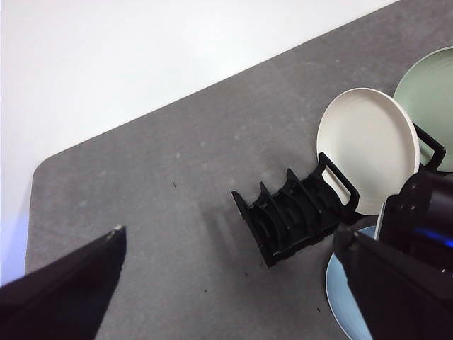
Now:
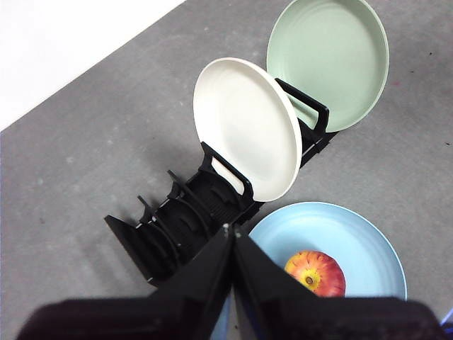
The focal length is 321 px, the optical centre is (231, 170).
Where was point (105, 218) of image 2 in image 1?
[231, 192]
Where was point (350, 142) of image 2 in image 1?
out of view
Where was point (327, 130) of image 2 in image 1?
[438, 169]
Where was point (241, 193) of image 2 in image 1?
[345, 202]
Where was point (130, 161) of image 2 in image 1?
[251, 156]
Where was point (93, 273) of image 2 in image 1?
[207, 233]
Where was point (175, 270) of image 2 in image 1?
[275, 249]
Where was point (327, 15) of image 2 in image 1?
out of view
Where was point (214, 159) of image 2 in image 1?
[327, 169]
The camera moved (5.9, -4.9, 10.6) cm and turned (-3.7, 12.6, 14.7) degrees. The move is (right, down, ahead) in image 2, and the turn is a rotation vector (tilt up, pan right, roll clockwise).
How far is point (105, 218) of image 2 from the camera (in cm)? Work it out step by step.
In image 1: (231, 192)
Lens distortion: small
Without the rotation = (231, 192) rotated by (3.7, -12.6, -14.7) degrees = (163, 180)
Disparity in x = 163 - 105 = 58 px
Pixels from centre = 163 - 231 = -68 px
Depth = (focal length × move right - pixels from centre × move ahead) / disparity = (321 × 5.9 - (-68) × 10.6) / 58 = (1893.9 - (-720.8)) / 58 = 2614.7 / 58 = 45.1 cm
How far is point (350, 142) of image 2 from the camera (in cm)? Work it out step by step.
In image 1: out of view, so can't triangulate
Depth by eye ≈ 51.4 cm
